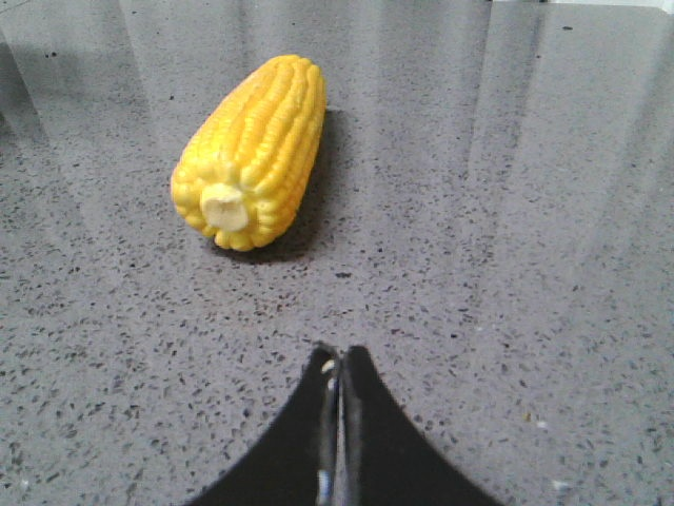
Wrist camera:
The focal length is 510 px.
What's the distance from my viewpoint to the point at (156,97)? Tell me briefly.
About 35.6 cm.

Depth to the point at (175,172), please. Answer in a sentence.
It's about 19.9 cm away.

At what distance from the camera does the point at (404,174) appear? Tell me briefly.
Approximately 27.5 cm.

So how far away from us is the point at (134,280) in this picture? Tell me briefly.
20.4 cm or so.

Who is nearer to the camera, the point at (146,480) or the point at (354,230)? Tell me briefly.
The point at (146,480), I think.

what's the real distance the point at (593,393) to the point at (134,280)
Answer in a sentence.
They're about 16.9 cm apart.

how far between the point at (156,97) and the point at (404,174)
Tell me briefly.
Around 19.1 cm, point to point.

